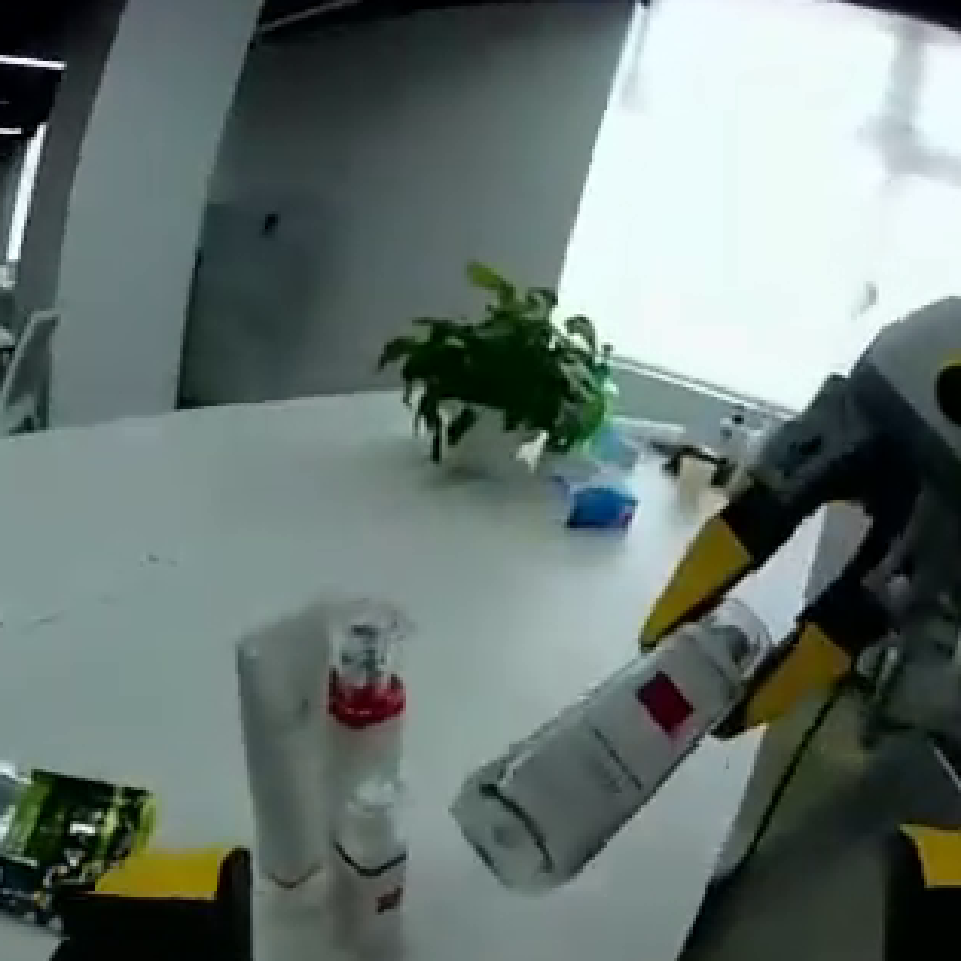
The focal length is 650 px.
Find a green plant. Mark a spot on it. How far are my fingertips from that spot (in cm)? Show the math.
Where the fingertips would meet: pixel (557, 796), depth ~ 12.4 cm
Green plant: pixel (541, 367), depth ~ 102.7 cm
Ahead = object depth - fingertip depth = 102.7 - 12.4 = 90.3 cm
Right of the fingertips ~ -4.4 cm
Down from the fingertips ~ -34.5 cm
Distance = sqrt(ahead**2 + right**2 + down**2) = sqrt(90.3**2 + (-4.4)**2 + (-34.5)**2) = 96.8 cm
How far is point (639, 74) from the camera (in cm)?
220.3
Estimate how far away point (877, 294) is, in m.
2.079
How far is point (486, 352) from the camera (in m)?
1.020
